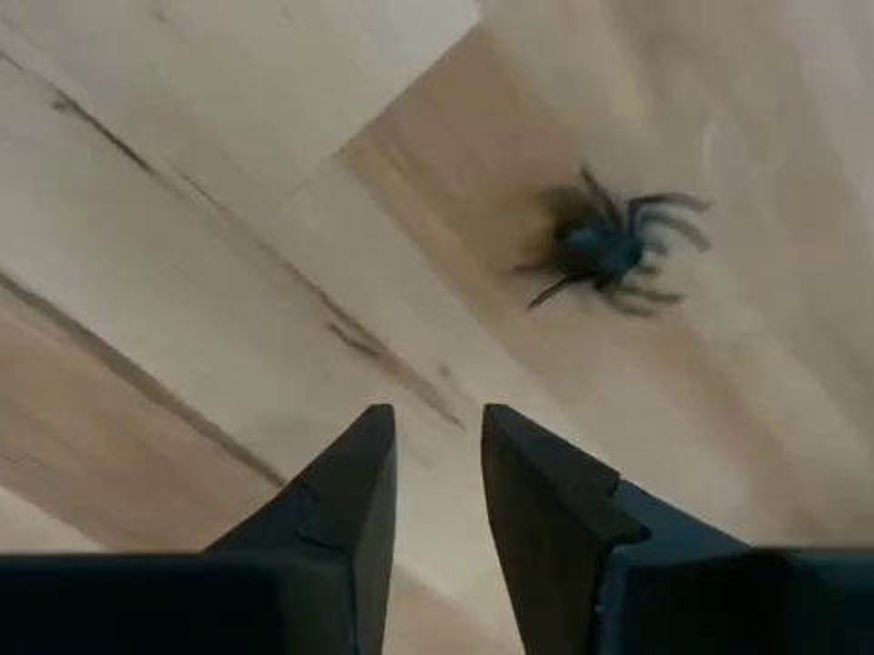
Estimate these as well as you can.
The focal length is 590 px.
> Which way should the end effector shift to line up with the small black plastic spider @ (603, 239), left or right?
The side of the gripper that the small black plastic spider @ (603, 239) is on is the right.
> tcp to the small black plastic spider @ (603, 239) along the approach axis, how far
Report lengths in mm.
Projected onto the approach axis, the distance from the fingertips to the small black plastic spider @ (603, 239) comes to 13 millimetres.
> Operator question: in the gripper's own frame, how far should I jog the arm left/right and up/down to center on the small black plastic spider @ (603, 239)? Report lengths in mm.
In the gripper's frame, pointing the fingers straight at the small black plastic spider @ (603, 239) calls for a shift of 29 millimetres to the right and 32 millimetres up.
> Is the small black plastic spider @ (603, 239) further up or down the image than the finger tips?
The small black plastic spider @ (603, 239) is further up in the image.
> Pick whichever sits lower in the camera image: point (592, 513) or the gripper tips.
In the camera image, point (592, 513) appears lower than the gripper tips.
